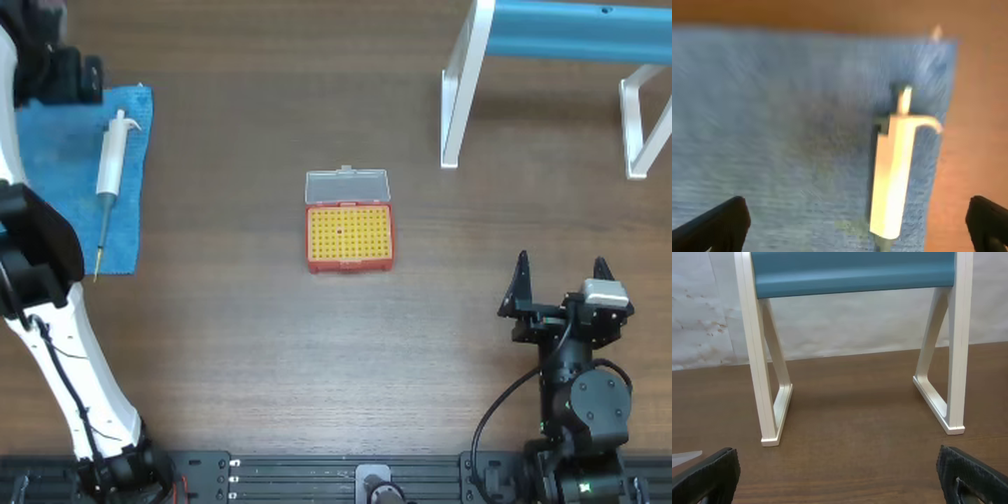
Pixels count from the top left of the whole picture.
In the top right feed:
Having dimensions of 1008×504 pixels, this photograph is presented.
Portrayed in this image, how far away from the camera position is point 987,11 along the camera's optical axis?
178mm

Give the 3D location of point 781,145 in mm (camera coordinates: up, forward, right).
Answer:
(-18, 215, -55)

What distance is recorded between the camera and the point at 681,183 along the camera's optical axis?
0.765 ft

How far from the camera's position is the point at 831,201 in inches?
8.81

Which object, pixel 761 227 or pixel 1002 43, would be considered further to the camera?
pixel 761 227

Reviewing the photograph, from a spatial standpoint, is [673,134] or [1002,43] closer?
[1002,43]

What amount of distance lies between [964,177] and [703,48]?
0.866 ft

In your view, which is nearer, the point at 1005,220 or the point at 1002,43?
the point at 1005,220

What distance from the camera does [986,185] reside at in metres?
0.21

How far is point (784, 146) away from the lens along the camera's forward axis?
0.704 ft

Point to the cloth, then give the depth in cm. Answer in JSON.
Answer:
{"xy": [773, 140], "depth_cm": 21.4}

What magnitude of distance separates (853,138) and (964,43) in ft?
0.41

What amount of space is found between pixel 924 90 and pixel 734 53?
0.17 metres

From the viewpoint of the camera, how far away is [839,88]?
0.652 feet

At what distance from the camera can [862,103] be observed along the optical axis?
20.0cm

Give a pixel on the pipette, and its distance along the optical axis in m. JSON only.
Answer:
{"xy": [893, 172], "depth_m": 0.201}

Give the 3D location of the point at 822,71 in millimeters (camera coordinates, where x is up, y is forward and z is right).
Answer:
(47, 196, -15)

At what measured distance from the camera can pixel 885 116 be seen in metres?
0.20

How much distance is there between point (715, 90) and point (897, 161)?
6.87 inches
